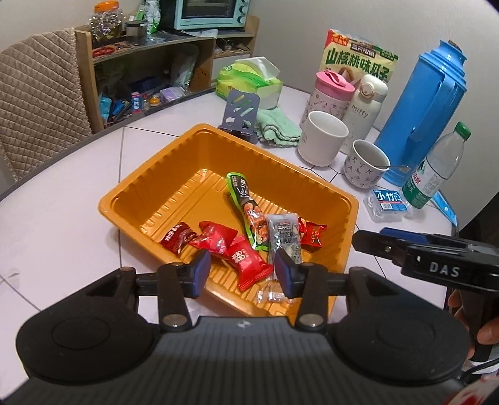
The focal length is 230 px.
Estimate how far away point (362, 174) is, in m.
0.387
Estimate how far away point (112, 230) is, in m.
0.283
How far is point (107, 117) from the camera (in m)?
0.812
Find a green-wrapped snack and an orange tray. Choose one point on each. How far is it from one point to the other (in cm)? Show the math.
Green-wrapped snack: at (255, 224), depth ≈ 29.3 cm
Orange tray: at (181, 184), depth ≈ 34.6 cm
Offset in the image plane ≈ 12.2 cm
Depth offset = 34.6 - 29.3 = 5.3 cm
Distance = sqrt(offset in the image plane^2 + depth offset^2) = sqrt(12.2^2 + 5.3^2) = 13.3 cm
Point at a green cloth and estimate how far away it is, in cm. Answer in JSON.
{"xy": [274, 128], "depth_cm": 43.5}
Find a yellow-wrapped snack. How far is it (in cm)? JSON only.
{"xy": [354, 58], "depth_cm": 45.1}
